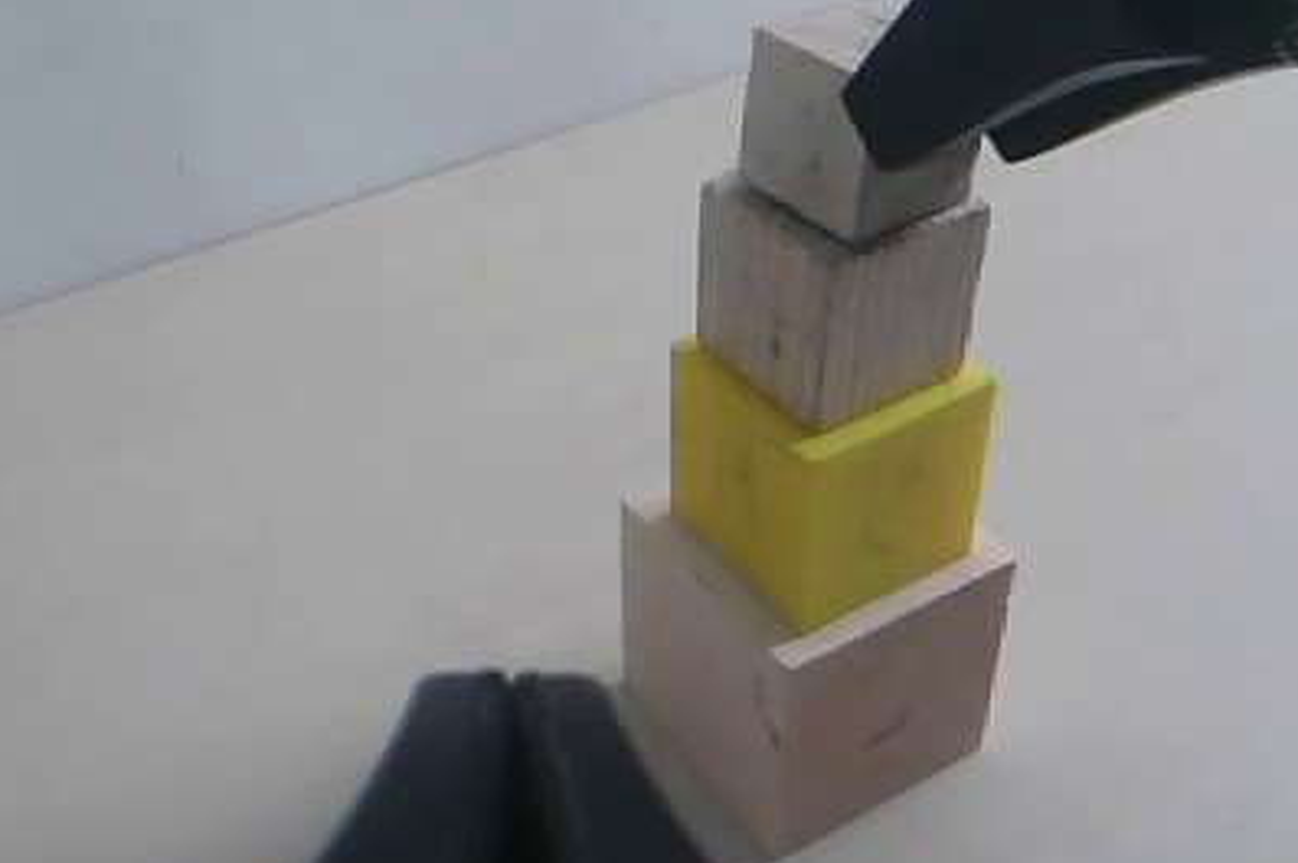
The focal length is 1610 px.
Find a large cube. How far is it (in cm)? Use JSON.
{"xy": [815, 671], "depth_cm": 38.7}
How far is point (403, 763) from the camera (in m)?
0.100
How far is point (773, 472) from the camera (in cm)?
37.2
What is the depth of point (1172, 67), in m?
0.303
